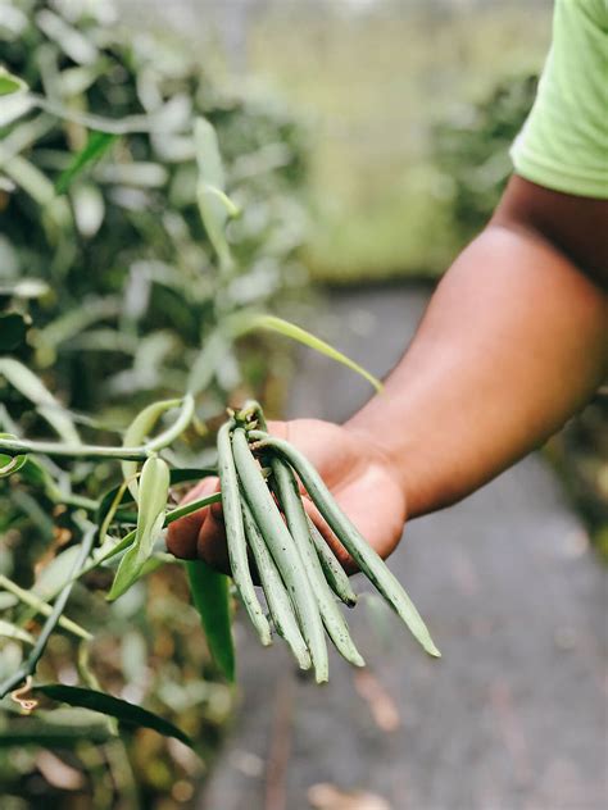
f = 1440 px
Depth comparison of the green vanilla bean pod at column 281, row 551 and the fallen leaf on ground at column 344, row 799: the farther is the fallen leaf on ground.
The breadth of the green vanilla bean pod at column 281, row 551 is about 0.014 m.
The estimated length of the green vanilla bean pod at column 281, row 551 is 0.150 m.
